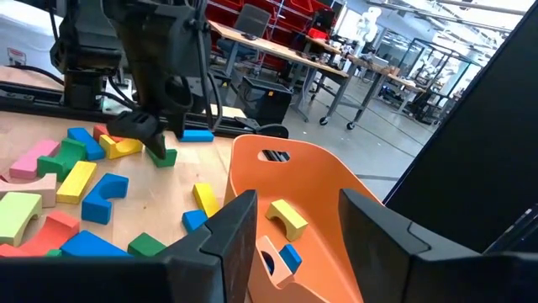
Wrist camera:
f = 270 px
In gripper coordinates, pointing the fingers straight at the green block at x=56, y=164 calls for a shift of 0.280 meters left and 0.077 meters down.
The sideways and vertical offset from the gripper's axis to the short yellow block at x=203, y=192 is 0.115 meters left and 0.147 meters down.
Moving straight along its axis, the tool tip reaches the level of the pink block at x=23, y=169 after 0.205 meters.
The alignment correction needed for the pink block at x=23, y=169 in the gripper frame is 0.314 meters left and 0.079 meters down.
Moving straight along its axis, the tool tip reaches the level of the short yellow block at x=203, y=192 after 0.272 meters.
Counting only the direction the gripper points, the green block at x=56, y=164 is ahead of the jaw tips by 0.215 meters.
